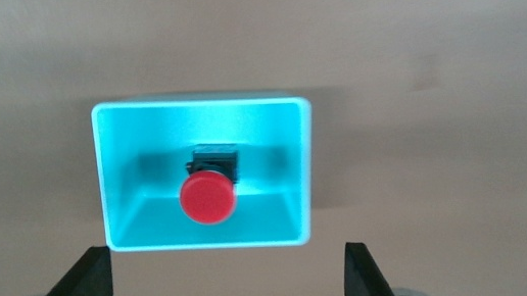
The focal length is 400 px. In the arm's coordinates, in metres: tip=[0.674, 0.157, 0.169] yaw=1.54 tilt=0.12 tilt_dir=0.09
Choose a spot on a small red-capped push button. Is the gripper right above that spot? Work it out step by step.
Small red-capped push button: at (206, 198)
Spot straight below the gripper: (239, 135)
Error right in the image ≈ -0.020 m
Error up in the image ≈ -0.021 m
Image right, in the arm's axes = (cos(yaw), sin(yaw)) = (cos(1.54), sin(1.54)) = (0.031, 1.000)
Image up, in the arm's axes = (-sin(yaw), cos(yaw)) = (-1.000, 0.031)
Move = error right × image right + error up × image up = -0.020 × (0.031, 1.000) + (-0.021) × (-1.000, 0.031) = (0.020, -0.021) m
Goal = tip + move = (0.674, 0.157) + (0.020, -0.021) = (0.694, 0.136) m
Length of the move = √(0.020² + (-0.021)²) = 0.029 m
Lined up (within 0.02 m)? 0.029 ≥ 0.02, so no
